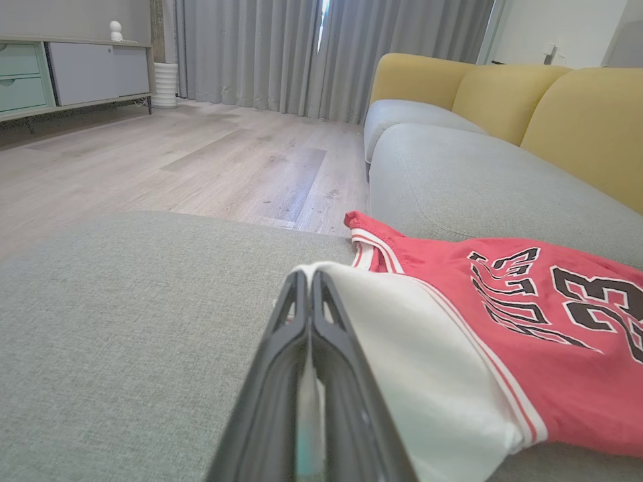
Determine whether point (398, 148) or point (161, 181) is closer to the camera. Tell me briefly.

Measured from the camera, the closer of point (398, 148) and point (161, 181) is point (398, 148).

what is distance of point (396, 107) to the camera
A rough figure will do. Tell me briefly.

The camera is separated from point (396, 107) by 1.9 meters.

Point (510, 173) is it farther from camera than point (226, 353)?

Yes

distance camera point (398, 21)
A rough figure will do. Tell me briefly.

From the viewpoint of this photo, point (398, 21) is 3.0 meters away.

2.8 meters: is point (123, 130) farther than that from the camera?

No

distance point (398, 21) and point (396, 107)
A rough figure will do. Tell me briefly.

Point (398, 21) and point (396, 107) sit about 1.7 meters from each other.

